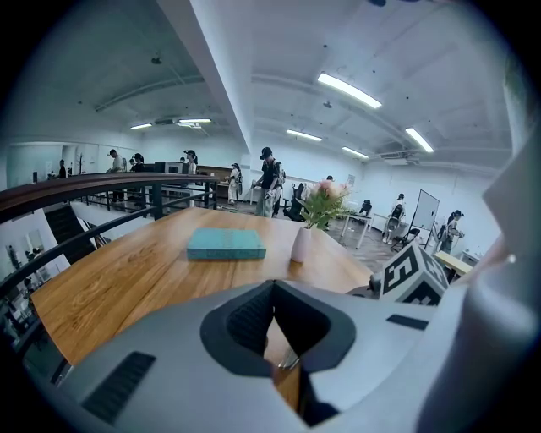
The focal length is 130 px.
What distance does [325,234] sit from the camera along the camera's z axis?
77.3cm

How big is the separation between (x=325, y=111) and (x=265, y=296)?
425.2 centimetres

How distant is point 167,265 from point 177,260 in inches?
1.28

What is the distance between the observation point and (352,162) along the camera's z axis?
4930 mm

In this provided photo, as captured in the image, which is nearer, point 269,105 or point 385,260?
point 385,260

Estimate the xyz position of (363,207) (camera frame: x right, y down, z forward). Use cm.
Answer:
(394.6, -36.6, 465.9)

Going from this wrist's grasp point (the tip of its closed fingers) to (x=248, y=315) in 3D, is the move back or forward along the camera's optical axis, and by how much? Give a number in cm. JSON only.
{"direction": "back", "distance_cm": 4.2}

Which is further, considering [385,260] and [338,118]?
[338,118]

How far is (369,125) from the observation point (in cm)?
268.4

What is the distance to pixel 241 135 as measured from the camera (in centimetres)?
281.1

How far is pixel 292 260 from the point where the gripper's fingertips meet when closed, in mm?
344

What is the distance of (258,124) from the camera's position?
4.100 meters

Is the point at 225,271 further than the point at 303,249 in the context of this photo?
No

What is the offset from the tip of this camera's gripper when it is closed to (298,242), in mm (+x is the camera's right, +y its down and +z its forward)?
(88, 34, 306)

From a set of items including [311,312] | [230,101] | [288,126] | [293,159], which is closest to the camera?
[311,312]

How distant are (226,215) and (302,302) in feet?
2.712

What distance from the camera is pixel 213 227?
0.594m

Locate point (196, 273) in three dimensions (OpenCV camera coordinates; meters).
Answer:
(-0.192, 0.149, 0.289)

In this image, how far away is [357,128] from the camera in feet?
9.921

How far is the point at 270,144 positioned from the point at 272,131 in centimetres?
53.0

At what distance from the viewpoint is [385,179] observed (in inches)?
155.45

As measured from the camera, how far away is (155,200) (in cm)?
70.0

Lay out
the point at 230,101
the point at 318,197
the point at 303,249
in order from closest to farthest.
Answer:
the point at 318,197, the point at 303,249, the point at 230,101

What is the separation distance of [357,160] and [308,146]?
2469 millimetres

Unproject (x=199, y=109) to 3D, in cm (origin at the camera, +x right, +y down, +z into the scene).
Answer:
(-238.7, -359.3, 319.6)

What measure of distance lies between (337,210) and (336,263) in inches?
9.08

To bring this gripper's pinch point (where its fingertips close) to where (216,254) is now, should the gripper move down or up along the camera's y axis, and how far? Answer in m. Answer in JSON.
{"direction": "down", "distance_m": 0.065}
